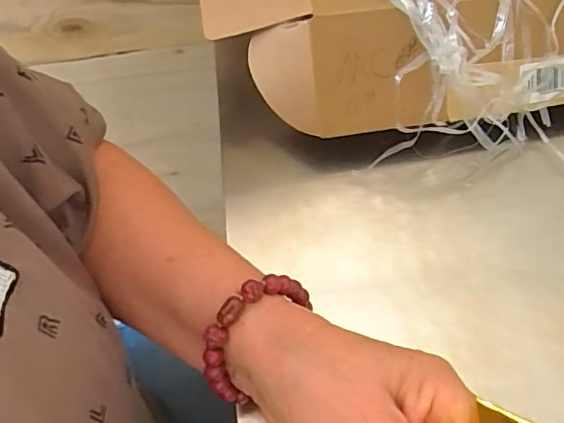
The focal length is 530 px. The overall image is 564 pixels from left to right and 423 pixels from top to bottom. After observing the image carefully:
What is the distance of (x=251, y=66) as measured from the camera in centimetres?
37.7

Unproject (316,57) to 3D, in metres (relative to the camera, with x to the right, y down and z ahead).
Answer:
(0.023, -0.102, 0.343)

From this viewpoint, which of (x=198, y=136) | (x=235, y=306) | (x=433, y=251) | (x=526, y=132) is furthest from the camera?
(x=198, y=136)

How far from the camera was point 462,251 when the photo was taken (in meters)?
0.342

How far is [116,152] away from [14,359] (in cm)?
16.6

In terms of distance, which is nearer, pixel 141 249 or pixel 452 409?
pixel 452 409

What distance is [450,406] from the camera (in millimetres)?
232

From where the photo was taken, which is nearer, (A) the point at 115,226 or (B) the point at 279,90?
(A) the point at 115,226

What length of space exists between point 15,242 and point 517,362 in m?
0.266

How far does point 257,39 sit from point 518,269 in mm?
231

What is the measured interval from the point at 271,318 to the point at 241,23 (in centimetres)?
20.7

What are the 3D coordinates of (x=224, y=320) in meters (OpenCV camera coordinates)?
(-0.026, 0.050, 0.258)

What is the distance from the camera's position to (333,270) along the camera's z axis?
13.52 inches

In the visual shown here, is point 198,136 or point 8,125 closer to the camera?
point 8,125

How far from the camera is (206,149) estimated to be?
2.933ft

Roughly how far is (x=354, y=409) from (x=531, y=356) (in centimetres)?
14.1

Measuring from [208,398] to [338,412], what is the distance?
24.9 cm

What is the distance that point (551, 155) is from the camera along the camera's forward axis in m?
0.372

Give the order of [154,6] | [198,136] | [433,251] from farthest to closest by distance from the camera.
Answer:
[198,136] → [154,6] → [433,251]

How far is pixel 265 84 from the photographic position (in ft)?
1.243

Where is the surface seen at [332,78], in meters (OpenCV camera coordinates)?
(0.034, -0.090, 0.350)

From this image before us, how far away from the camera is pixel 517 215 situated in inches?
14.02

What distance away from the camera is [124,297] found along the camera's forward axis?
1.046ft
